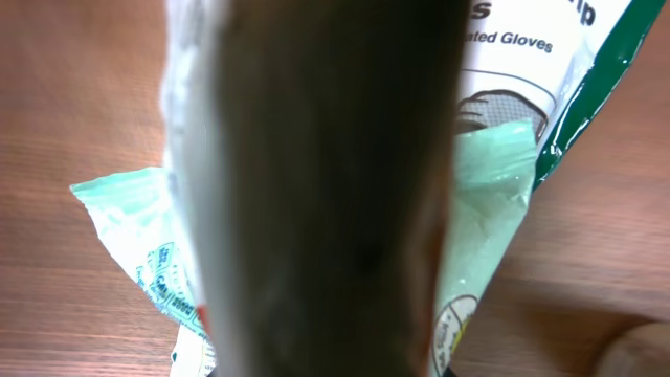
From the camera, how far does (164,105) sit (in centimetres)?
16.9

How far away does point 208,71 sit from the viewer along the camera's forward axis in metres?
0.174

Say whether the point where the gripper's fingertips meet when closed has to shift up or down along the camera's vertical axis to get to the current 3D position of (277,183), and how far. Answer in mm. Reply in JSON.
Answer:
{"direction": "up", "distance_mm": 36}

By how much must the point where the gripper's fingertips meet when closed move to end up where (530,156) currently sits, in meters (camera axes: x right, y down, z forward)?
(0.084, -0.048, 0.049)

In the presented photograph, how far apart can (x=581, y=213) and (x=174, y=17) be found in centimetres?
23.2

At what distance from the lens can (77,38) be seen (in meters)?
0.168

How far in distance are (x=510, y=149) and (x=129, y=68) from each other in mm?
184

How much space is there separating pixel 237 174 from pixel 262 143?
0.020 meters

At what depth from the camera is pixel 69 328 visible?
0.165 meters

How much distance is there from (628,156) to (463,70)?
0.326ft

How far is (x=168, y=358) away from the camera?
6.54 inches

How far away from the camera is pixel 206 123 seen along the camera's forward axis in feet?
0.563

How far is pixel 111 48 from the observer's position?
0.168 m

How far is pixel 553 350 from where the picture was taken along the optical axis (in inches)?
6.82

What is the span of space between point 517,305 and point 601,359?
0.173ft

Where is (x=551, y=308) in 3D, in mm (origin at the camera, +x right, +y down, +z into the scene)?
(111, 62, 173)

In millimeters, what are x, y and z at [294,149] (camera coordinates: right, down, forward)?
(-21, -20, 170)

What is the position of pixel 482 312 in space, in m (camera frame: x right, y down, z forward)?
(0.075, 0.063, 0.172)

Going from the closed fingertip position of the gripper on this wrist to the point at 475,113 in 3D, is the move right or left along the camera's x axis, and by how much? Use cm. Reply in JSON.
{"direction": "right", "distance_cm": 7.0}

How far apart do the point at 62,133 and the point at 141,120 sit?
3.9cm

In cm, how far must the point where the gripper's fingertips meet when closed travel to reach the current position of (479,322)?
11.2

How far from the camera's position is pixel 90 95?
0.549ft
